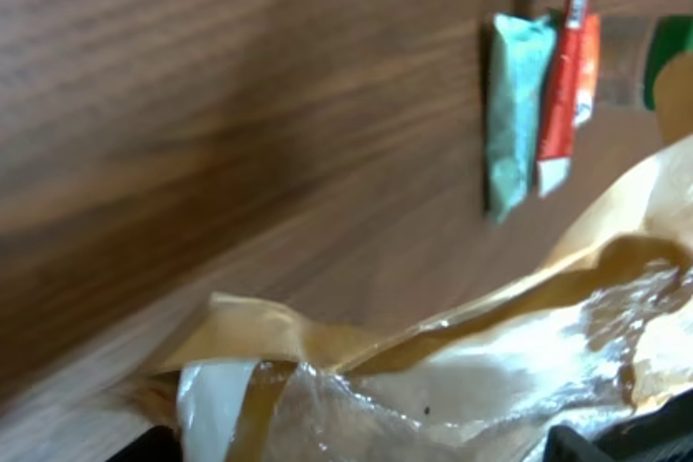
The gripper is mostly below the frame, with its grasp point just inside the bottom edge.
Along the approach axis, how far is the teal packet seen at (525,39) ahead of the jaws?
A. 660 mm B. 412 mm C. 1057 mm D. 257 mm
D
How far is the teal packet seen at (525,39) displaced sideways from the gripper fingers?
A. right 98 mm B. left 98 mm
A
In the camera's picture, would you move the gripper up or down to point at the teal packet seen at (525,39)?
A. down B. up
B
